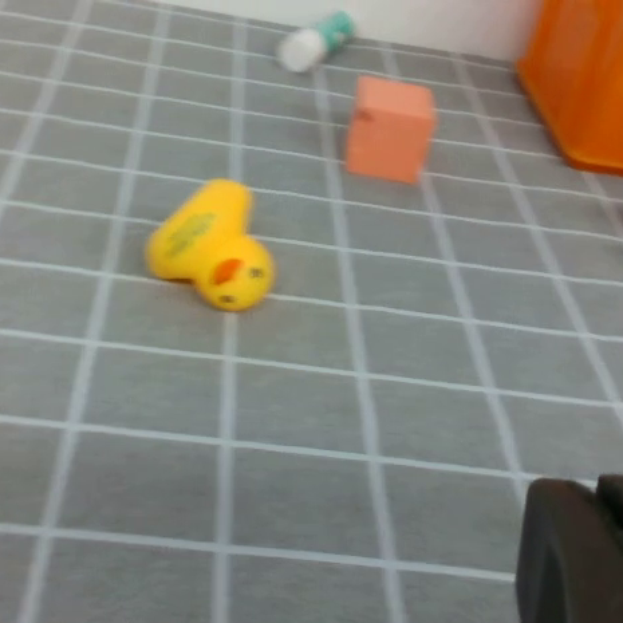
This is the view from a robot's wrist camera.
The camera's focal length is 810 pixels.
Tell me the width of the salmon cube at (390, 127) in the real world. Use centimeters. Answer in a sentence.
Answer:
The salmon cube at (390, 127) is roughly 3.9 cm across.
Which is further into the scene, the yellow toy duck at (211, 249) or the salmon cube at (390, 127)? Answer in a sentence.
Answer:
Of the yellow toy duck at (211, 249) and the salmon cube at (390, 127), the one sitting further away is the salmon cube.
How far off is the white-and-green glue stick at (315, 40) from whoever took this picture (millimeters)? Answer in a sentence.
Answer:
The z-distance from the camera to the white-and-green glue stick at (315, 40) is 479 mm.
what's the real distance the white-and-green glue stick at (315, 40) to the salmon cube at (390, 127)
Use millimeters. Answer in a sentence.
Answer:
The vector from the white-and-green glue stick at (315, 40) to the salmon cube at (390, 127) has a length of 125 mm.
